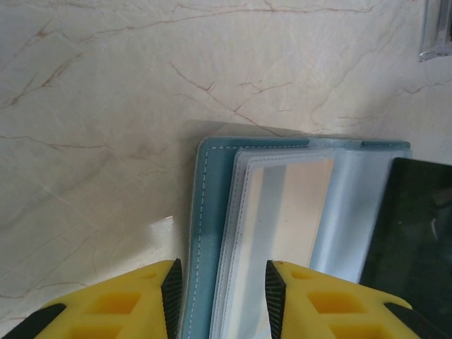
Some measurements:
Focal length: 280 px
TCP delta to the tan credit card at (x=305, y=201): right 3.6 cm, then up 0.6 cm, then forward 3.7 cm
